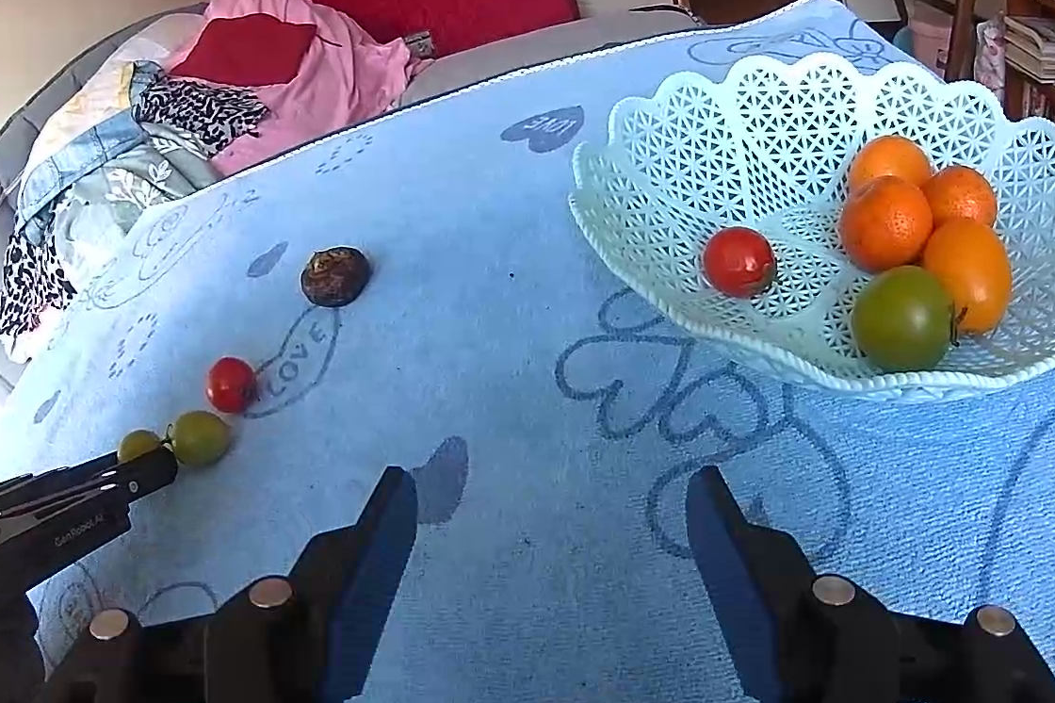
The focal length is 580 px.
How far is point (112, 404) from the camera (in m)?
0.311
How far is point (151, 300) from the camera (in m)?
0.397
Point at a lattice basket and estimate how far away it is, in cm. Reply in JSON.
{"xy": [759, 148], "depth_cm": 26.0}
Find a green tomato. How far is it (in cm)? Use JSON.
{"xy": [906, 314], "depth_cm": 15.5}
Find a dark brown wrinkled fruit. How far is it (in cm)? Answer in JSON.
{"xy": [335, 275], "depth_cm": 30.2}
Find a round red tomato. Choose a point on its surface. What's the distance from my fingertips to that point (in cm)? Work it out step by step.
Where the fingertips would meet: at (550, 494), depth ≈ 12.9 cm
Round red tomato: at (738, 258), depth ≈ 20.5 cm
Forward = object depth - fingertip depth = 20.5 - 12.9 = 7.6 cm
Right of the fingertips ≈ 7.0 cm
Down from the fingertips ≈ -6.5 cm
Total distance = sqrt(forward^2 + right^2 + down^2) = sqrt(7.6^2 + 7.0^2 + (-6.5)^2) = 12.2 cm
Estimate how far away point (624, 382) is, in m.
0.214
